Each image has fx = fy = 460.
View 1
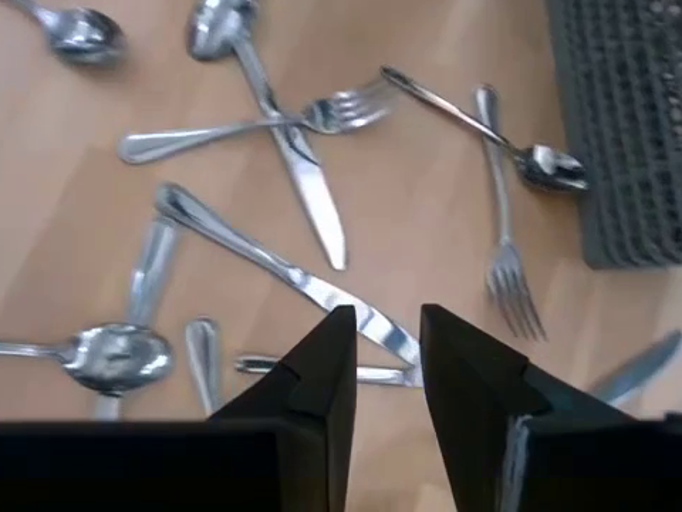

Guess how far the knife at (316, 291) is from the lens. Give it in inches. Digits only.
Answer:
11.9
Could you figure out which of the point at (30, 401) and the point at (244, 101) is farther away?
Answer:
point at (244, 101)
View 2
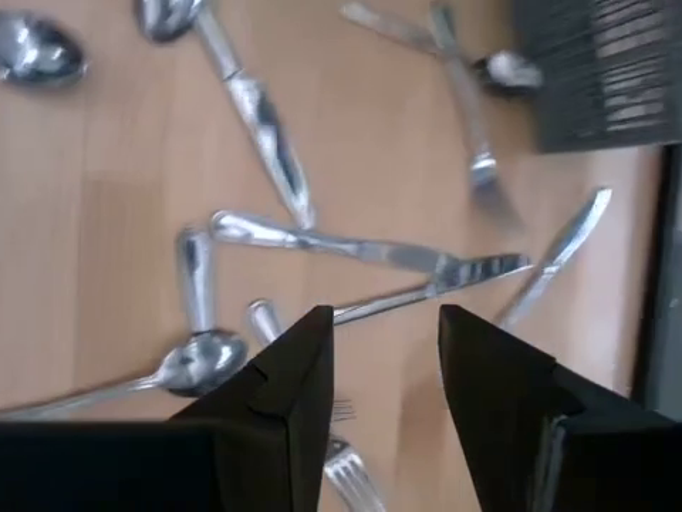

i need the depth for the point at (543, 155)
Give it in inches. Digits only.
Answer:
16.2
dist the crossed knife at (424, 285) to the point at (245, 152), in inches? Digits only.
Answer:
6.8
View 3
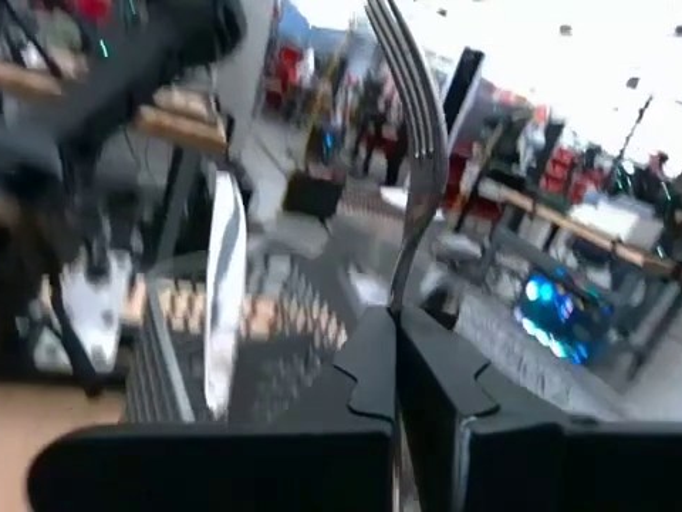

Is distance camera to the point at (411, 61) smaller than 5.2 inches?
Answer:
Yes.
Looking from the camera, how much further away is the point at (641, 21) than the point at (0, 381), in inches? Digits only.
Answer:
127.7
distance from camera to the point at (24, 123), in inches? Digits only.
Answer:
12.3
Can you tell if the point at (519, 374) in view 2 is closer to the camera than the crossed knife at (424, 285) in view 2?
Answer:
Yes.
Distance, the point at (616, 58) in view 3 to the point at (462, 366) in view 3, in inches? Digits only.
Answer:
178.3
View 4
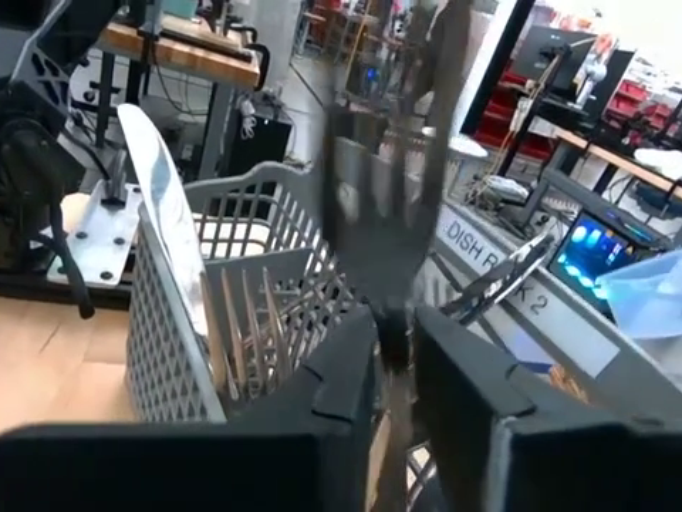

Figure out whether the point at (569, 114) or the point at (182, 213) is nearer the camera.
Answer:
point at (182, 213)
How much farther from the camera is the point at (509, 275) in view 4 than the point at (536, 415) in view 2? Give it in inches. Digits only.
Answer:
3.6
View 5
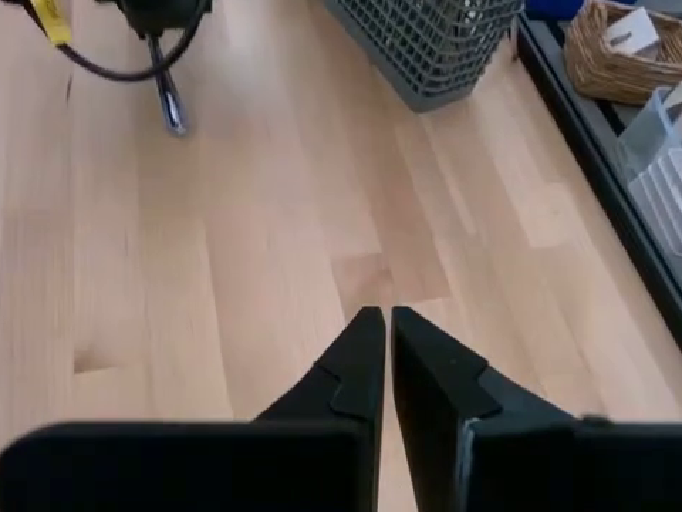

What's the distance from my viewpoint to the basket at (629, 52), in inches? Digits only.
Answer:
66.2
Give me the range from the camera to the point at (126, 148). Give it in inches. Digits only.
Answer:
15.2
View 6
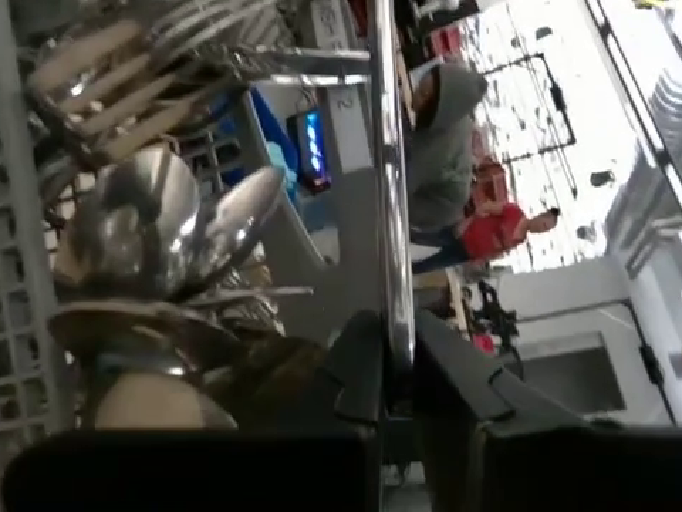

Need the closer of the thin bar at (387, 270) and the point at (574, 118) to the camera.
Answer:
thin bar at (387, 270)
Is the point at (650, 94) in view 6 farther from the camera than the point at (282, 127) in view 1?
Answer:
Yes.
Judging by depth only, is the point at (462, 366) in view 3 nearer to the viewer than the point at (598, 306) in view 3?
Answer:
Yes.
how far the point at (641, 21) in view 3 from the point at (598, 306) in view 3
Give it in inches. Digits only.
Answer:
96.0
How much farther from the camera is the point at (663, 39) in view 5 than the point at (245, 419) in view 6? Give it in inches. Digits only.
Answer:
65.7
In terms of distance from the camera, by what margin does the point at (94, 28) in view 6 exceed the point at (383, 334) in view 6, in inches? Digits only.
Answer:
2.0
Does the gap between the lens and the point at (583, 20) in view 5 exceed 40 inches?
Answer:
Yes.
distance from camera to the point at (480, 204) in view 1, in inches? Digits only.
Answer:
13.2
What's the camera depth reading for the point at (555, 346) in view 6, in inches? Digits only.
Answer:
130.8
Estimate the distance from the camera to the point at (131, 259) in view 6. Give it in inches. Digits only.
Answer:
4.8
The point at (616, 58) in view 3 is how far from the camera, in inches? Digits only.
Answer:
144.8
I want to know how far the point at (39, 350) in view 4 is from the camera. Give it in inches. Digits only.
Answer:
12.4
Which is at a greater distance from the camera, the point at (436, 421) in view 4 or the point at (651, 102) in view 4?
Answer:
point at (651, 102) in view 4
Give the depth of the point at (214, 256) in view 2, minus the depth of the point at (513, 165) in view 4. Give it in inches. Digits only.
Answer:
-138.2
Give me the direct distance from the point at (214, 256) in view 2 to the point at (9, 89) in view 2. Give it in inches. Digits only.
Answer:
5.7
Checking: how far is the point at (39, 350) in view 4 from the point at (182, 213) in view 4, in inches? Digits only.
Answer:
6.9
